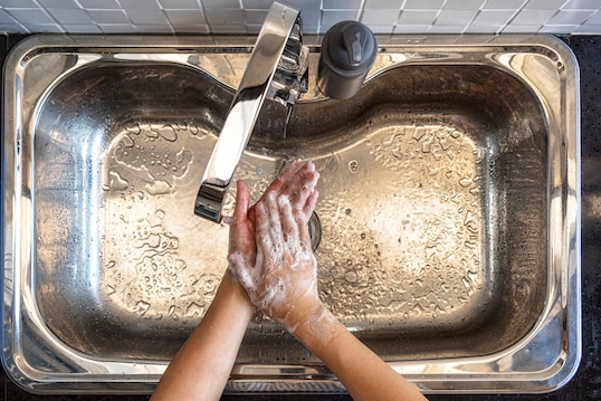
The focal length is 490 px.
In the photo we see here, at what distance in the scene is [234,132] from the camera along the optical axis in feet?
2.01

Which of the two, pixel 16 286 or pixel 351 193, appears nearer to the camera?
pixel 16 286

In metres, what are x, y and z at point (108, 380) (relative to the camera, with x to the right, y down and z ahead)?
(-0.28, 0.27, 0.72)

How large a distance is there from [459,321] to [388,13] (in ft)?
1.68

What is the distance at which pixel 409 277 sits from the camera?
85 centimetres

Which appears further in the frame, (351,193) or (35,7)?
(351,193)

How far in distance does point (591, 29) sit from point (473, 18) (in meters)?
0.21

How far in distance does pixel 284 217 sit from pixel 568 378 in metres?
0.49

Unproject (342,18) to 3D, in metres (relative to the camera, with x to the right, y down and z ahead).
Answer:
(0.06, -0.26, 0.70)

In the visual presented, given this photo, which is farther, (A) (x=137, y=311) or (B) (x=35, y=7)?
(A) (x=137, y=311)

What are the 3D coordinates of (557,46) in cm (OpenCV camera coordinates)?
(39, -23, 75)

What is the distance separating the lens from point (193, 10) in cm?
68

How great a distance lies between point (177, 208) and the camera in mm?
852

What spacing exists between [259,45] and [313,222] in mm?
343

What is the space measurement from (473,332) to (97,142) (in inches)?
28.1

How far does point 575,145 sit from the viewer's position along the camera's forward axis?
74cm

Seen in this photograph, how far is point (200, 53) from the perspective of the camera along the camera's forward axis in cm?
74

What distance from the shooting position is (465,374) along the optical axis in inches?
28.6

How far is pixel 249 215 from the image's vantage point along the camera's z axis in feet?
2.52

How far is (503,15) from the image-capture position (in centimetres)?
71

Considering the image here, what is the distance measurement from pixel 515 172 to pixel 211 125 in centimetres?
52
